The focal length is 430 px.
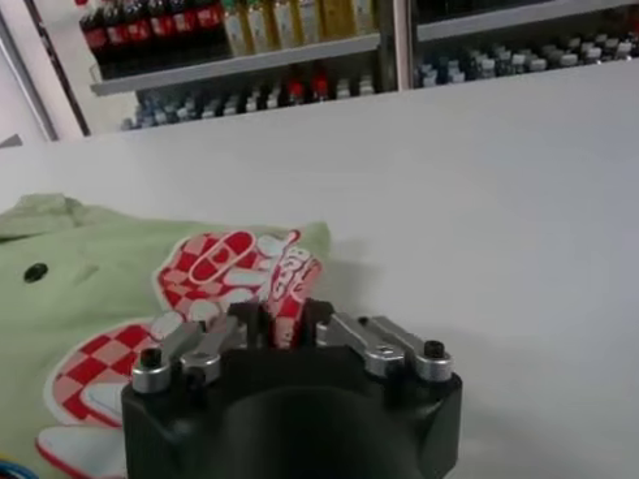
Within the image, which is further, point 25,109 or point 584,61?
point 25,109

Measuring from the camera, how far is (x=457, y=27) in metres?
1.16

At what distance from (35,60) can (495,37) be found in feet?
6.17

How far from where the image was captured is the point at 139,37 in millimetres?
1201

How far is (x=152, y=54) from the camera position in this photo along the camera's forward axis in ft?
4.06

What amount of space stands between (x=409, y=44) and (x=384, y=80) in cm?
13.6

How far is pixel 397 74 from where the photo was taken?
1148 millimetres

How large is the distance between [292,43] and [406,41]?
0.33 m

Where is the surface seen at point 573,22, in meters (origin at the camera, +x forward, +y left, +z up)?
(1.365, -0.784, 0.671)

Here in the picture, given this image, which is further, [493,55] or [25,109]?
[25,109]

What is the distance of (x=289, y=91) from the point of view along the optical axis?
52.52 inches

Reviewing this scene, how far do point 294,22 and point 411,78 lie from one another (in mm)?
364

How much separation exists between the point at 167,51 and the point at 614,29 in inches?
52.09

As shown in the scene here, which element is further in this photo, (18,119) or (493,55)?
(18,119)

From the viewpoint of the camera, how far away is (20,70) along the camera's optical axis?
1.79 meters

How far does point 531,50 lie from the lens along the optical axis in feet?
4.35

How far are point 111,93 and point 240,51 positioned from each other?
0.42 meters

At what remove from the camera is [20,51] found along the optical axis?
178.3 cm

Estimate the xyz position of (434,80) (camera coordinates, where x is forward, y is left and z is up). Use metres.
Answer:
(1.280, -0.336, 0.470)

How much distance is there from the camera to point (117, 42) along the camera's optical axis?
120.7 cm

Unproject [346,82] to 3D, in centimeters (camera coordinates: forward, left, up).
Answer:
(137.1, -8.5, 50.1)
